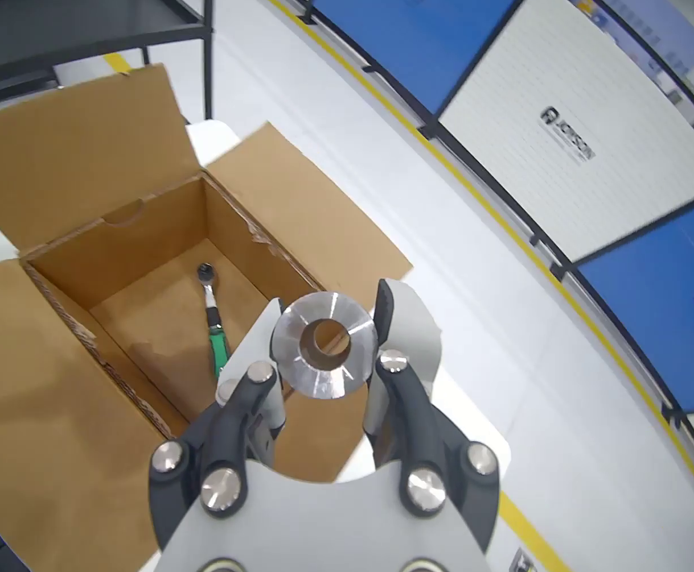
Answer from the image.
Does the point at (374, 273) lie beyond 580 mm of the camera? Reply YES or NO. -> NO
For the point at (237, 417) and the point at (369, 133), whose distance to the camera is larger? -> I'd go with the point at (369, 133).
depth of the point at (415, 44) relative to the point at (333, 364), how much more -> Roughly 1897 mm farther from the camera.
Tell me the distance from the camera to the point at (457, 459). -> It's about 70 mm away.
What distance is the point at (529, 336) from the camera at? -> It's roughly 1667 mm from the lens.
